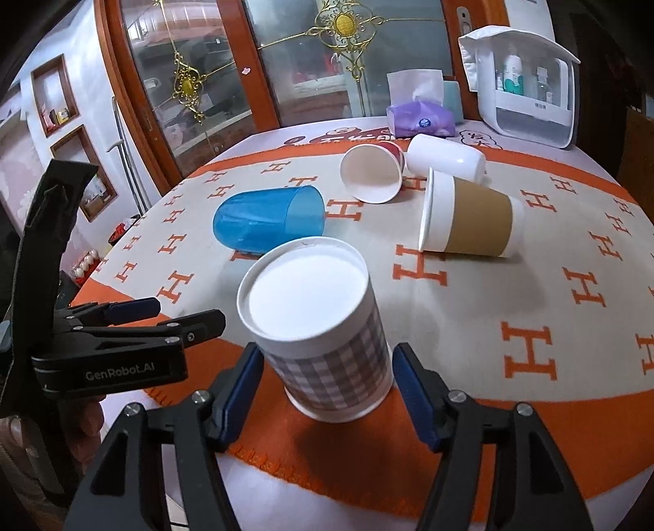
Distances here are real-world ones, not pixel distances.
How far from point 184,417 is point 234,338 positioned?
0.129m

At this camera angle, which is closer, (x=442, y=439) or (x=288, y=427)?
(x=442, y=439)

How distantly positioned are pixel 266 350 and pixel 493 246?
17.9 cm

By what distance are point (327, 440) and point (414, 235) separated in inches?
7.50

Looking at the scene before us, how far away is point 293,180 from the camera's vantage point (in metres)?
0.373

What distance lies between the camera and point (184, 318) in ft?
0.431

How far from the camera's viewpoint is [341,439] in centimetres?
12.4

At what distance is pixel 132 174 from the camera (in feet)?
3.398

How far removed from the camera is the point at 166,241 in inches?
13.51

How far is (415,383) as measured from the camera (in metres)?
0.089

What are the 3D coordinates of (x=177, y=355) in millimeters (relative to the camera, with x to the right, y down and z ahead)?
(-67, 33, 93)

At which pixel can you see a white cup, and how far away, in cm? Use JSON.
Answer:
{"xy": [446, 157], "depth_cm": 24.8}

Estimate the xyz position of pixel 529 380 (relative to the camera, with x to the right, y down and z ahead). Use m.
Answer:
(0.133, 0.066, 0.114)

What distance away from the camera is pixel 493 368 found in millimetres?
129

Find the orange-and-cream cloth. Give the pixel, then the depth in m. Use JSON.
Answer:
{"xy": [531, 286], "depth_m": 0.159}

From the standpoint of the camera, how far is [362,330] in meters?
0.091

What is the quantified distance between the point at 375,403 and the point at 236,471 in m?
0.100

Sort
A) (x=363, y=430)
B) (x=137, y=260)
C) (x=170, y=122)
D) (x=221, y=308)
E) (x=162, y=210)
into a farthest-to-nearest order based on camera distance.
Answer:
(x=170, y=122)
(x=162, y=210)
(x=137, y=260)
(x=221, y=308)
(x=363, y=430)
